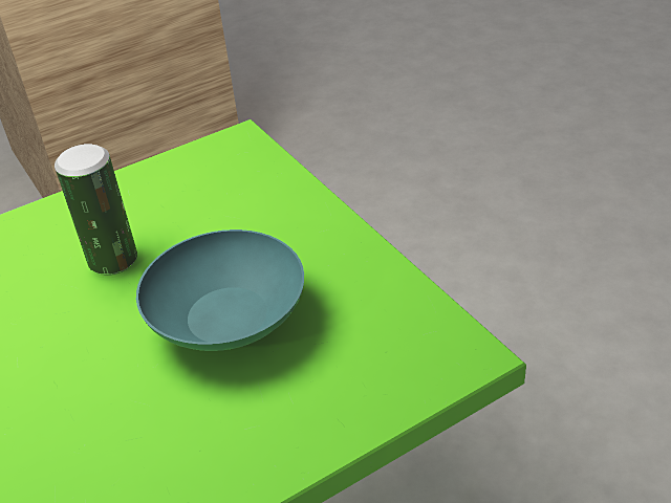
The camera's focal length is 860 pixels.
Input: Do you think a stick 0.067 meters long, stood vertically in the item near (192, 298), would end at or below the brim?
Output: no
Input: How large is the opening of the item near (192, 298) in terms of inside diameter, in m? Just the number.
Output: 0.154
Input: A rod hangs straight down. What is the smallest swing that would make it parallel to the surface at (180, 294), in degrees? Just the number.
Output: 53
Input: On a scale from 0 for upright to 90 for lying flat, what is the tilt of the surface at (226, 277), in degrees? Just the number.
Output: 54
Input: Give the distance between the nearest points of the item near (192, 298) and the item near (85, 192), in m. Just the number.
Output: 0.058
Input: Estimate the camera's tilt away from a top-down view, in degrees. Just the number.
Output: 50
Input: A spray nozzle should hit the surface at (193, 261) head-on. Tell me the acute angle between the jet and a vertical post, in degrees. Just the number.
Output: 48
